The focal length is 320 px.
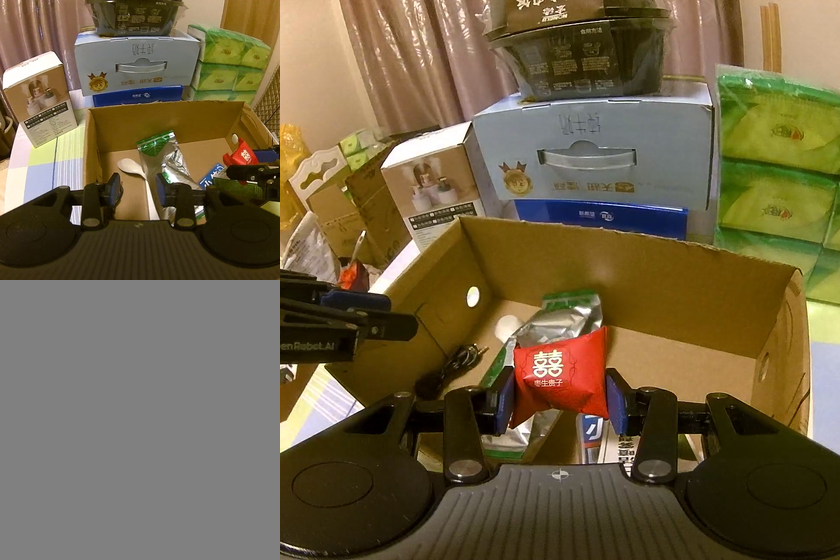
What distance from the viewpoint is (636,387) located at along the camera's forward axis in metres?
0.292

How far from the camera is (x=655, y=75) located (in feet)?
0.927

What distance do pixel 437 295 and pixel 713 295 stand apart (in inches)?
10.53

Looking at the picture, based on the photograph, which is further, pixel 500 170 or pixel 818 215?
pixel 500 170

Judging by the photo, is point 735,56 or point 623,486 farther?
point 735,56

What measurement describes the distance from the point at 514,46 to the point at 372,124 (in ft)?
5.537

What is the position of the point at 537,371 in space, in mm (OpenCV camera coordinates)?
(-9, 38, 130)

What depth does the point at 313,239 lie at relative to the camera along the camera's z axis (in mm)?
865

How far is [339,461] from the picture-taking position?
4.7 cm

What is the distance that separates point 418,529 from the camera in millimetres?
37

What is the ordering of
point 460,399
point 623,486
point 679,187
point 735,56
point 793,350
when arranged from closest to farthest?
point 623,486 < point 460,399 < point 793,350 < point 679,187 < point 735,56

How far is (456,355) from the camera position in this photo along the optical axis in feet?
1.138

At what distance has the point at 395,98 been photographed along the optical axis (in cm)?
135.4

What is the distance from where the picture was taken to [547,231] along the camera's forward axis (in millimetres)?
291

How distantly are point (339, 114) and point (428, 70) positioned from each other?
62.1cm

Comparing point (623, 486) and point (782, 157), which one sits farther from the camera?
point (782, 157)

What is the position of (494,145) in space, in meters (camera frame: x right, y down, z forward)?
(-0.079, -0.165, 0.364)

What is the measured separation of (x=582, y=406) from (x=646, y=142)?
0.271m

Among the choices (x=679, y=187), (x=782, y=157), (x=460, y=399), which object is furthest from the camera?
(x=679, y=187)

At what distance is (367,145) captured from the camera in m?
1.074

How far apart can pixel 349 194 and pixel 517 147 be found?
85.0cm

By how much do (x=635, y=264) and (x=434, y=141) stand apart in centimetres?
33.3

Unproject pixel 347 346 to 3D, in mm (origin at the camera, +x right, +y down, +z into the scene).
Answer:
(-109, 33, 137)
